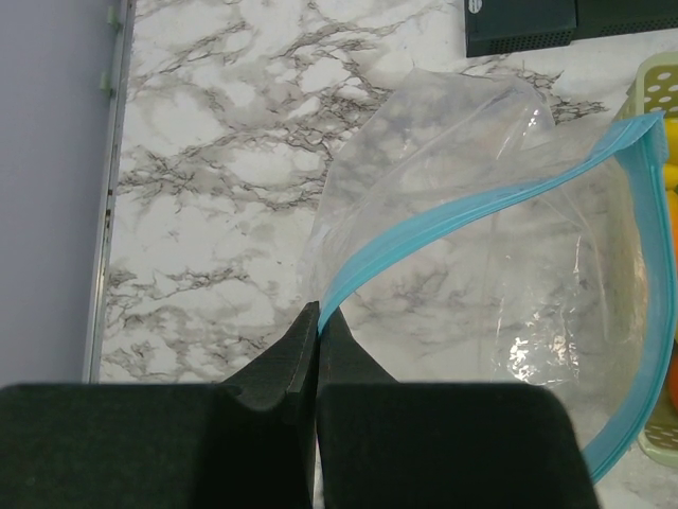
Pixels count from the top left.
The z-distance from the camera to pixel (39, 36) is 48.7 cm.
The image puts pixel (229, 368) at a depth of 43.9 cm.
The estimated distance from pixel (317, 112) to pixel (12, 332) is 40.7 cm.
